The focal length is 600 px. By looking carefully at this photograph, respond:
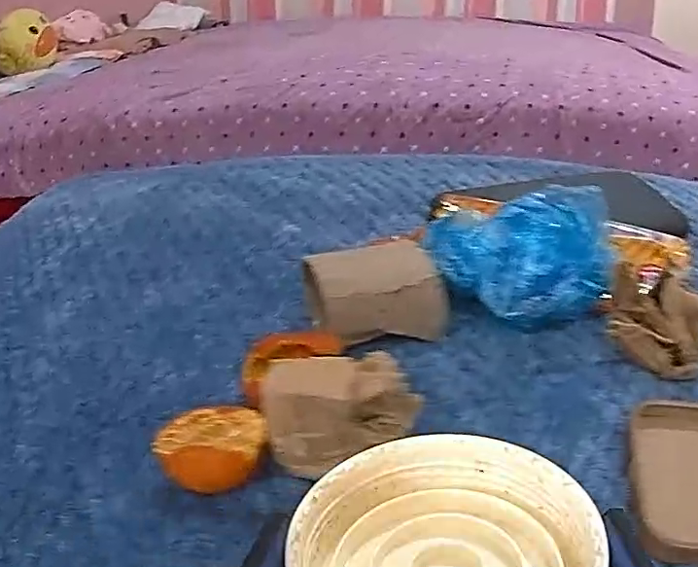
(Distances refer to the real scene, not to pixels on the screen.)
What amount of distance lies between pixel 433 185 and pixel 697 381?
0.220 m

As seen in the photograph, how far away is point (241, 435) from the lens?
0.196 meters

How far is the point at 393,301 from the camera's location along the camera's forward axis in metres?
0.259

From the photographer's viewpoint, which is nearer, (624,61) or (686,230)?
(686,230)

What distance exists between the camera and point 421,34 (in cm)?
162.9

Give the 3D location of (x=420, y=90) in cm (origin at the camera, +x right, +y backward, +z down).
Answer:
(10.9, -95.5, -32.0)

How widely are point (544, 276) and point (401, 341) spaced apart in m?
0.070

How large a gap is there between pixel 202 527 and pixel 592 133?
0.897 meters

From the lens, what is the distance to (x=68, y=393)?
0.809 feet

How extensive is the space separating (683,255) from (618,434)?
0.134 m

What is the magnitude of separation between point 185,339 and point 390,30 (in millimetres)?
1669

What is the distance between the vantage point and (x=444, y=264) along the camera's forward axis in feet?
0.908

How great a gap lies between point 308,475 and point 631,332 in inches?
5.79

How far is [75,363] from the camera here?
264mm

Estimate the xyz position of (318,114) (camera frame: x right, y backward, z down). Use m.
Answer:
(-0.055, -0.963, -0.278)

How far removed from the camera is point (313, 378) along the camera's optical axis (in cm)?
18.6

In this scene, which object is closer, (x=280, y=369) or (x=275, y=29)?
(x=280, y=369)

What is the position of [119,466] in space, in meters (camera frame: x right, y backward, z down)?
(-0.089, -0.210, 0.065)

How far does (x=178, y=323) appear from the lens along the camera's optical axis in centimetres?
29.0

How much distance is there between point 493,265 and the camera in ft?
0.850

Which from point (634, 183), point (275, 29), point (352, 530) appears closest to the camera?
point (352, 530)

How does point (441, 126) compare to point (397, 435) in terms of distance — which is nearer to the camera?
point (397, 435)

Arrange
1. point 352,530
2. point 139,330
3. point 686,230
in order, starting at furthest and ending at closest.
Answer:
point 686,230 > point 139,330 > point 352,530
